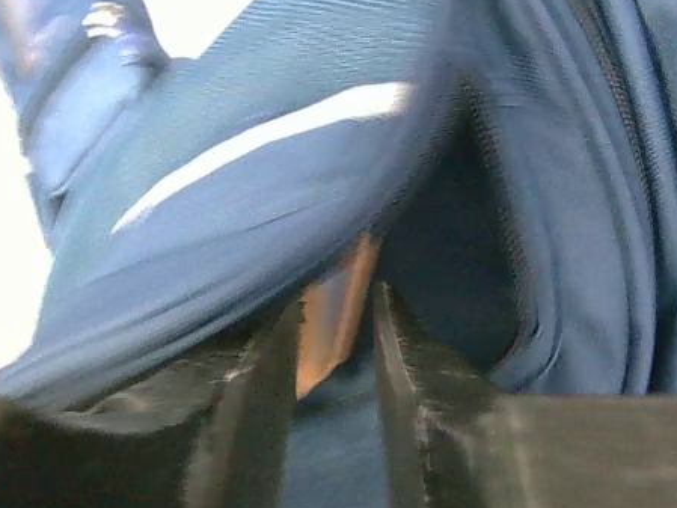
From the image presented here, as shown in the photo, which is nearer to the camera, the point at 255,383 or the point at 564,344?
the point at 255,383

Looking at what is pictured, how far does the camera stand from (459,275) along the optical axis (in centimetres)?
16.4

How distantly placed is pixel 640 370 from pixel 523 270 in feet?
0.132

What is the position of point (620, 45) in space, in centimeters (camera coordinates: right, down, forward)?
(6.4, -4.7, 12.9)

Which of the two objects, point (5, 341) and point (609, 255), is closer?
point (609, 255)

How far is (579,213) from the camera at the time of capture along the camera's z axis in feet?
0.444

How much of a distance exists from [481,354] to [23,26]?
0.943 ft

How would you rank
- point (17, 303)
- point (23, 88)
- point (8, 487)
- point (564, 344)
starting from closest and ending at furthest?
1. point (8, 487)
2. point (564, 344)
3. point (23, 88)
4. point (17, 303)

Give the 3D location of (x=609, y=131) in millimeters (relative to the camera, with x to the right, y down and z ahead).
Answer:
(62, -28, 132)

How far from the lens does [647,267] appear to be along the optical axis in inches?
5.40

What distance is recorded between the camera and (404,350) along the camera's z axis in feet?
0.322

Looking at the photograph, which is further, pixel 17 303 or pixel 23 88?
pixel 17 303

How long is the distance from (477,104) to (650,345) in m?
0.073

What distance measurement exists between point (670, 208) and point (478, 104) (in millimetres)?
51

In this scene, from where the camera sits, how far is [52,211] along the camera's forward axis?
12.44 inches

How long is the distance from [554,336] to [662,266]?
0.031 meters

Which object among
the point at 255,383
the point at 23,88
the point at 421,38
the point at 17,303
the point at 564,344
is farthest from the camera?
the point at 17,303

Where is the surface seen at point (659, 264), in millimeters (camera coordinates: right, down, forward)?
(78, 3, 140)

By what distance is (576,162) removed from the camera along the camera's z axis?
134mm

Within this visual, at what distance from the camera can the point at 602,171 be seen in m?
0.134

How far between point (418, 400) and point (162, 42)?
21.3cm

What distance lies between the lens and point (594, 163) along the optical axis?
134mm

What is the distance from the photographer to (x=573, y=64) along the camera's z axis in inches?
5.07
